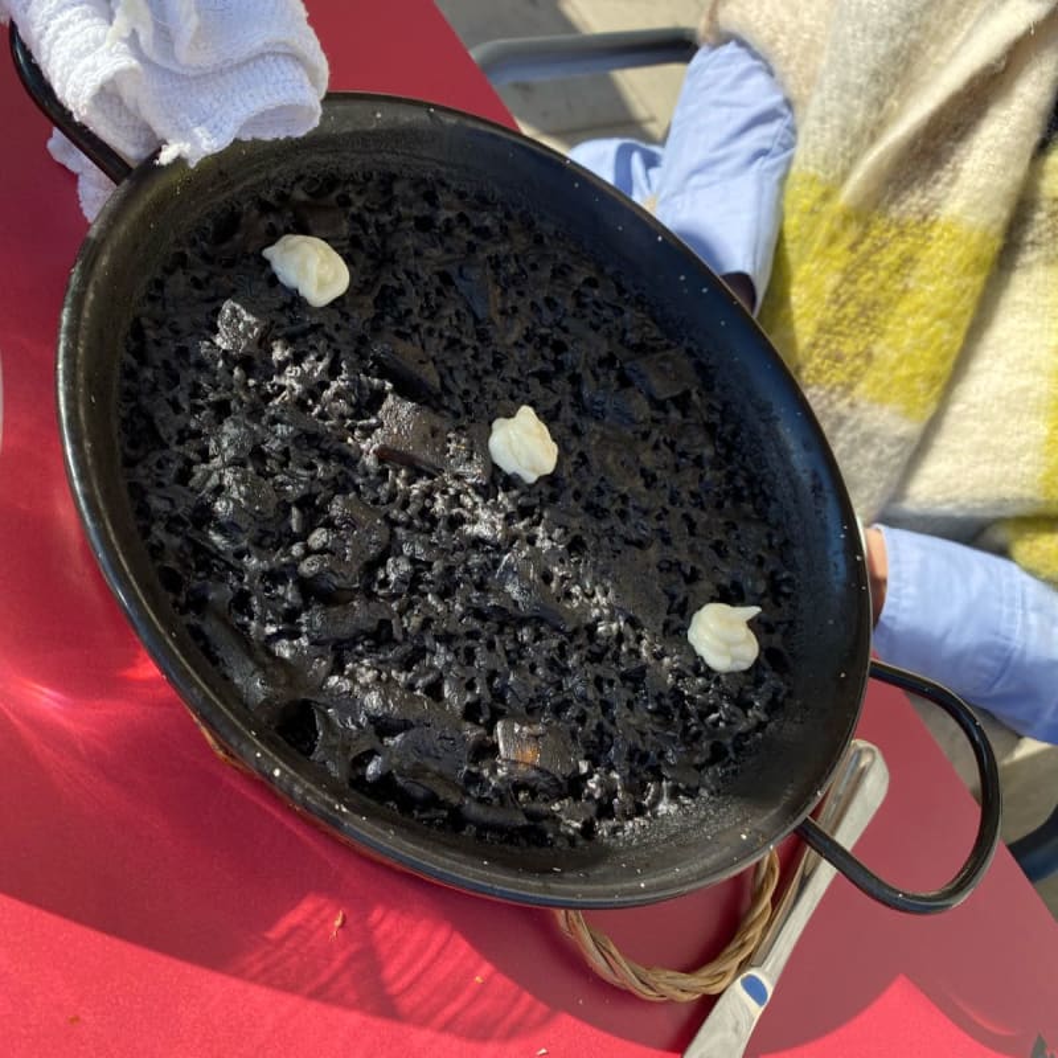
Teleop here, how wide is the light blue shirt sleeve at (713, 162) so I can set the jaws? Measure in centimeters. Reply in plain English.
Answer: I'd put it at 11.2 cm.
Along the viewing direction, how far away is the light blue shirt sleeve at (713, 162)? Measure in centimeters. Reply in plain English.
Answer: 78.7 cm.
